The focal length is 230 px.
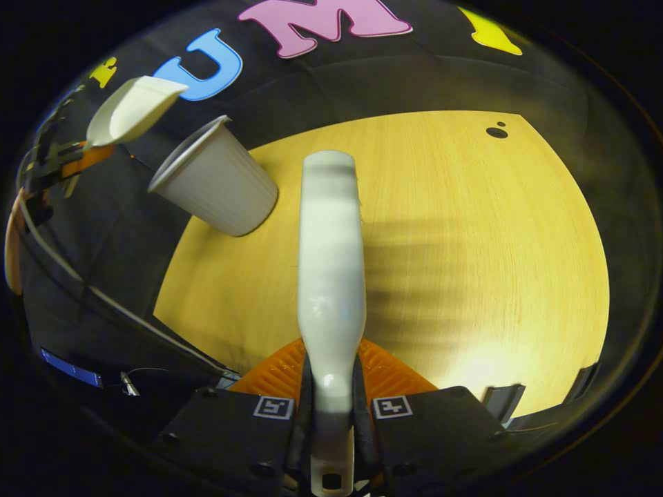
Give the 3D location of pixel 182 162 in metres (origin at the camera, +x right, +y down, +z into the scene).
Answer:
(-0.254, -0.171, 0.289)

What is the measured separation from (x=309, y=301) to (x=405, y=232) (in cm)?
28.5

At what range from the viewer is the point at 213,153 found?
33.3cm

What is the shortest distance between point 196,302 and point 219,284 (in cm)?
11.0

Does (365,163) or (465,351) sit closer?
(465,351)

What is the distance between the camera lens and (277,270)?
42.8cm

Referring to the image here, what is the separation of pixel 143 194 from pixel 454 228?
3.234 ft

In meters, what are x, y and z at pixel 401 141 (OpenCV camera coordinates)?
(0.171, -0.292, 0.458)

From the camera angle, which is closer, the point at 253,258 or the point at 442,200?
the point at 442,200

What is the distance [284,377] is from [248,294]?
37.9 cm

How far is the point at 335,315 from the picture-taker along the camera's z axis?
3.72 inches

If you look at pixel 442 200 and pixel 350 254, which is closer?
pixel 350 254

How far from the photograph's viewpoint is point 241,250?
0.510 m

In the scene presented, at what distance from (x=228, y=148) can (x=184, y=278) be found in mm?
485

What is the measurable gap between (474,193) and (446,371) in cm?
32.6

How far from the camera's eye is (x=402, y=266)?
320mm

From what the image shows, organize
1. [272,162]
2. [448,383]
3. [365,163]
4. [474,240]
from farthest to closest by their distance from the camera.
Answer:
[272,162], [365,163], [474,240], [448,383]

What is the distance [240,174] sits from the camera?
0.410m

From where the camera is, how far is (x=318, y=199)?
0.114 metres

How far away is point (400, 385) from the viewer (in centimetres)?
7.9

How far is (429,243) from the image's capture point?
31.9 cm

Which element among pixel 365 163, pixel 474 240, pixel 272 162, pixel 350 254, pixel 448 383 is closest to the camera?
pixel 350 254

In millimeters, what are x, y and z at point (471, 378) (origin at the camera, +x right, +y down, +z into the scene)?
(184, 189, 195)
